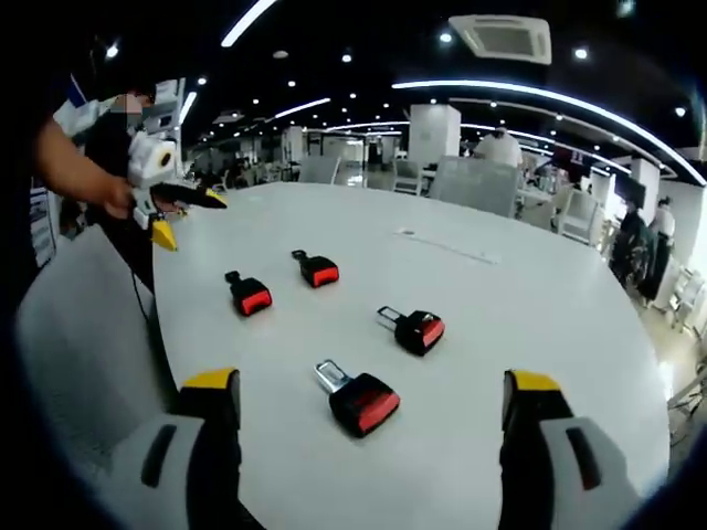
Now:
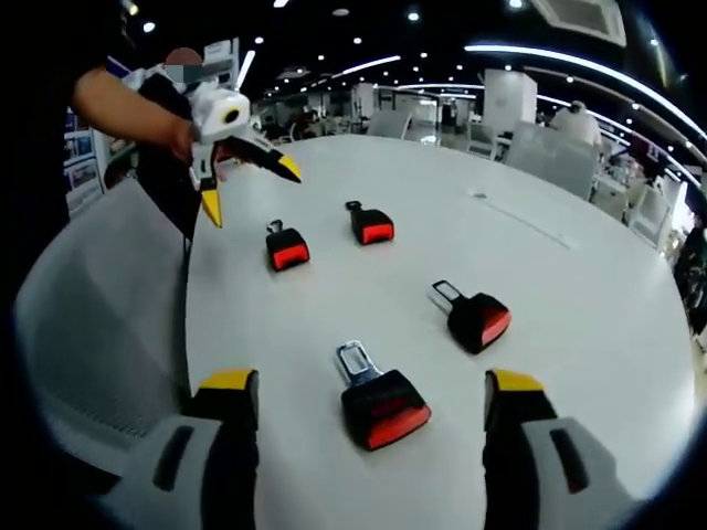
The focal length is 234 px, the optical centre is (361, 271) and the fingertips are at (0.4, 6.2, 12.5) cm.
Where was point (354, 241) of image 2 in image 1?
[306, 285]
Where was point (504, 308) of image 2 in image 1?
[437, 318]
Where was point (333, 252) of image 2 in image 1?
[289, 296]
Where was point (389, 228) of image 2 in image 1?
[334, 270]
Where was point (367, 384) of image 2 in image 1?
[346, 386]
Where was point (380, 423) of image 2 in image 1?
[364, 408]
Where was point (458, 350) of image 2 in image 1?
[407, 355]
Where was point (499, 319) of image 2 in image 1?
[435, 326]
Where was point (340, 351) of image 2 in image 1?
[318, 368]
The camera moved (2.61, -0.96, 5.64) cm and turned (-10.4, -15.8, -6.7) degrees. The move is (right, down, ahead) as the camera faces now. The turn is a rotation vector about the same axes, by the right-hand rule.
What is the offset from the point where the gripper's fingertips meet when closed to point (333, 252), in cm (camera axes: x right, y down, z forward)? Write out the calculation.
Match in image 1: (289, 296)
Lens distortion: too large to triangulate
Depth ≈ 30.9 cm
Right of the camera = (x - centre x) × depth / focal length = (333 - 361) × 30.9 / 234 = -3.7 cm
Down from the camera = (y - centre y) × depth / focal length = (252 - 271) × 30.9 / 234 = -2.5 cm
Offset = (right, down, depth) - fingertips = (-3.7, -2.5, 30.9) - (0.4, 6.2, 12.5) = (-4.1, -8.7, 18.4) cm
Between the fingers? no
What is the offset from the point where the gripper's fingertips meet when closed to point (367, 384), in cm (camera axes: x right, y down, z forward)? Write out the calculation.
Match in image 1: (346, 386)
Lens distortion: small
Corrected for the turn = (346, 386) rotated by (10.4, 15.8, 6.7) degrees = (400, 339)
Parallax in y = 339 - 384 = -45 px
Pixels from centre = 339 - 271 = 68 px
Depth = (focal length × move down - pixels from centre × move ahead) / parallax = (234 × (-0.96) - 68 × 5.64) / (-45) = (-224.64 - 383.52) / (-45) = -608.16 / (-45) = 13.5 cm
Right of the camera ≈ 0.4 cm
Down from the camera ≈ 7.1 cm
Offset = (right, down, depth) - fingertips = (0.4, 7.1, 13.5) - (0.4, 6.2, 12.5) = (0.0, 0.9, 1.0) cm
Between the fingers? maybe
